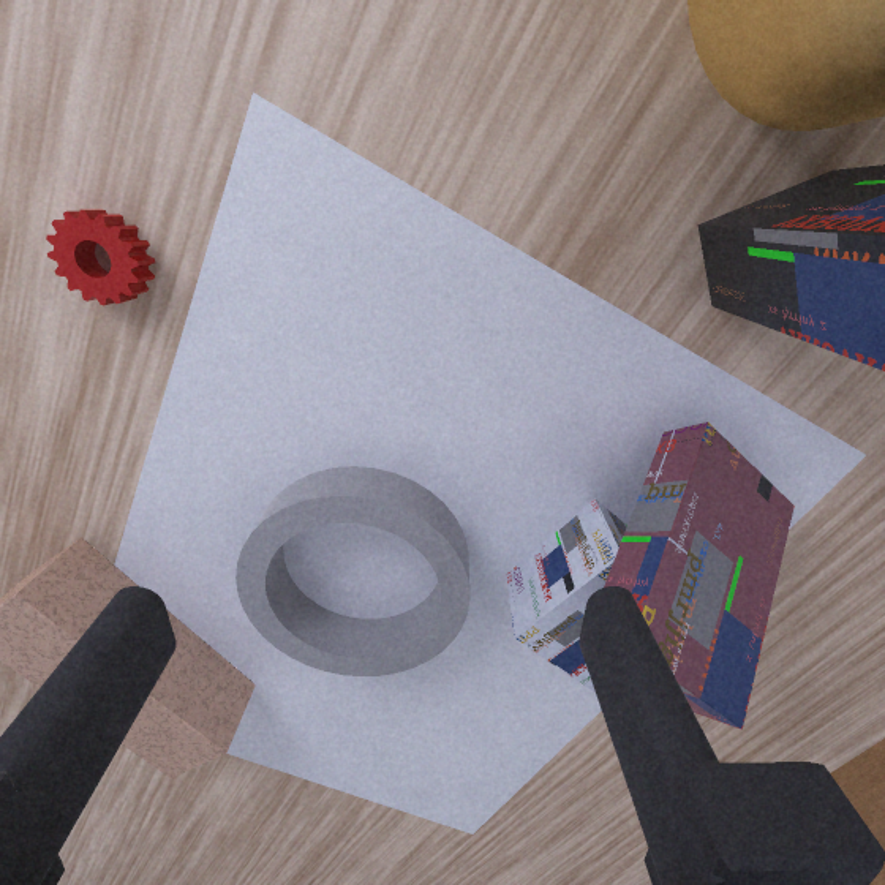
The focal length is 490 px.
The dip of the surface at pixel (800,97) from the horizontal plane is 90°.
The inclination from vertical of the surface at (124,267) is 89°.
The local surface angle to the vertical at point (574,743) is 87°.
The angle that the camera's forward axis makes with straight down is 26°.
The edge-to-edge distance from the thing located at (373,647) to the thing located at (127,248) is 9 cm.
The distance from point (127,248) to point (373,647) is 19 cm.
